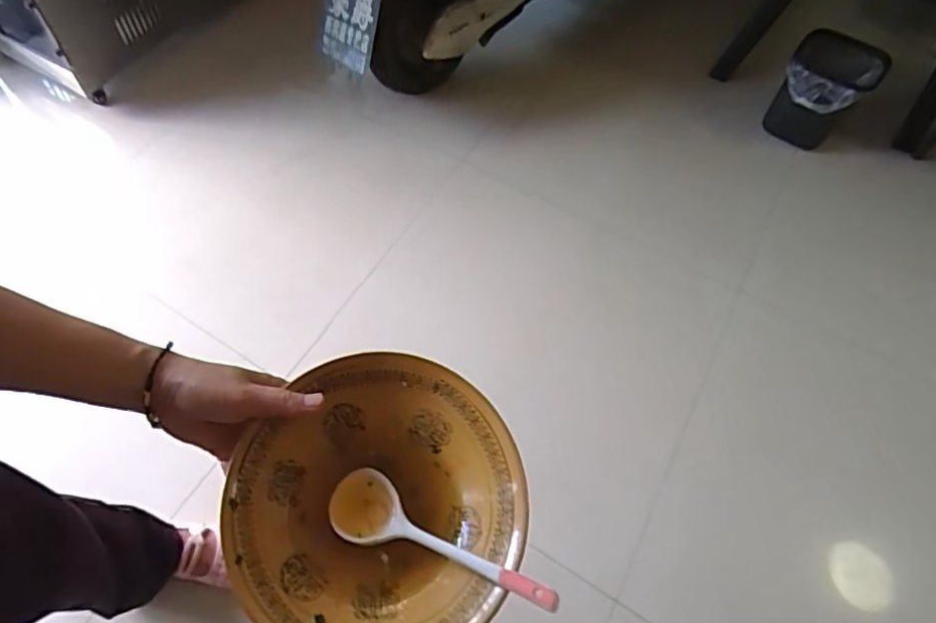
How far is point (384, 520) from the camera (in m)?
0.387
